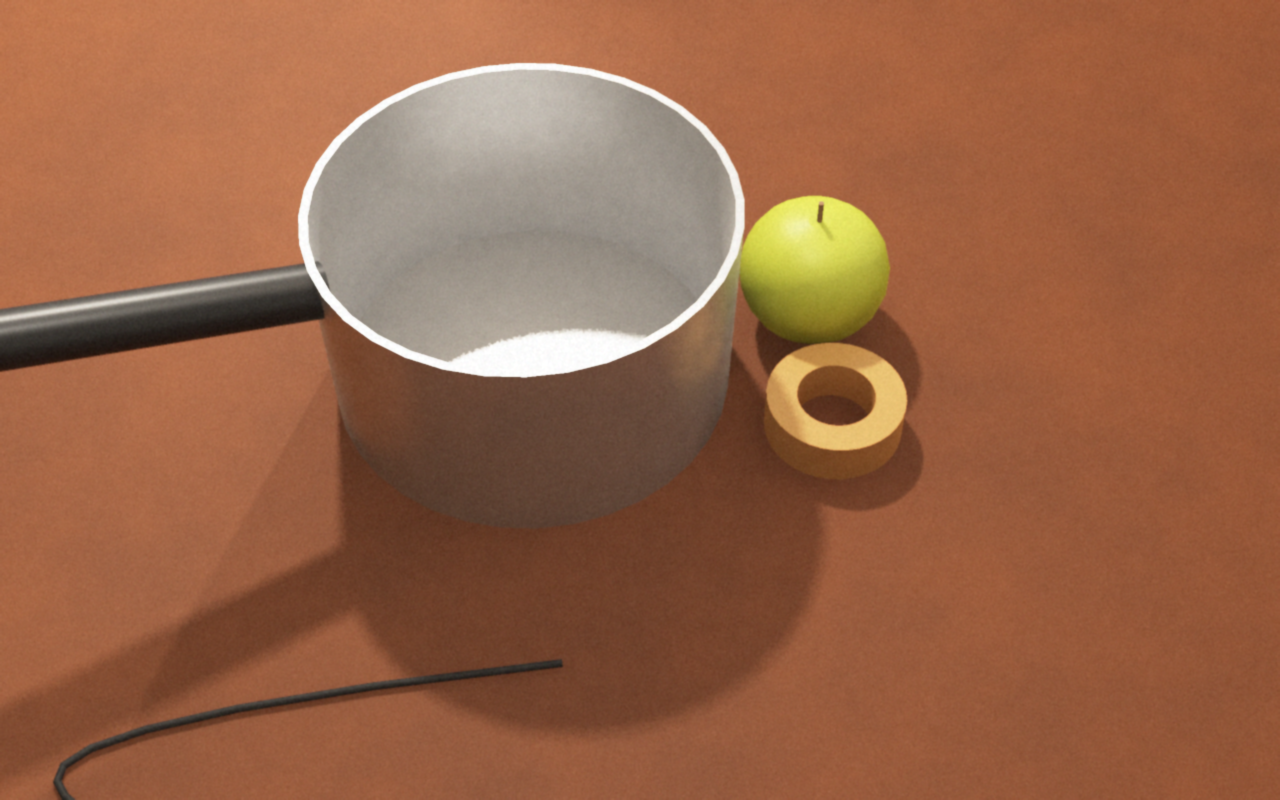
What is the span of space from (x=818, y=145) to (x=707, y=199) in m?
0.136

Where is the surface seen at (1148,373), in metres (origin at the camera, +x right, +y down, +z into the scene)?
(0.215, -0.011, 0.763)

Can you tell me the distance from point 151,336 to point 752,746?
261 mm

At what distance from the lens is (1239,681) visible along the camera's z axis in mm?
667

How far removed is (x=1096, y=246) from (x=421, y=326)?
0.303 meters

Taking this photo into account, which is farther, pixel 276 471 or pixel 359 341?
pixel 276 471

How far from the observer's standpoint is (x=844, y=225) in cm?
73.9

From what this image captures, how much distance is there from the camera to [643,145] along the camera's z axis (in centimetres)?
75.5

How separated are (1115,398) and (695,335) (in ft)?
0.655

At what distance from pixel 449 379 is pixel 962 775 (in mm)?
231

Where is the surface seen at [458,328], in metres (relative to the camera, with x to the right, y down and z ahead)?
(-0.078, -0.031, 0.774)

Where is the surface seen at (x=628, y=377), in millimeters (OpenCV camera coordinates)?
(-4, -8, 654)

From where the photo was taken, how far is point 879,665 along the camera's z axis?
671 mm

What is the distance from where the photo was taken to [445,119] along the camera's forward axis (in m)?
0.753

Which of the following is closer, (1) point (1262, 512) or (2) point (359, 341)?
(2) point (359, 341)

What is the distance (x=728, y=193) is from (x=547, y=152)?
0.104 meters

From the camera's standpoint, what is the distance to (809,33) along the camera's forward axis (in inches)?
35.72

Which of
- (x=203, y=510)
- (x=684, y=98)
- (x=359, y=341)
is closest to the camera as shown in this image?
(x=359, y=341)

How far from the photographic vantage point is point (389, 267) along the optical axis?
30.90 inches

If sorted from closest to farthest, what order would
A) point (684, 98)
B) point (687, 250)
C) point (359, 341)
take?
point (359, 341) → point (687, 250) → point (684, 98)

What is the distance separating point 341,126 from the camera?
0.862 metres

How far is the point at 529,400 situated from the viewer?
0.647 metres

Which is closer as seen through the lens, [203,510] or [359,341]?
[359,341]
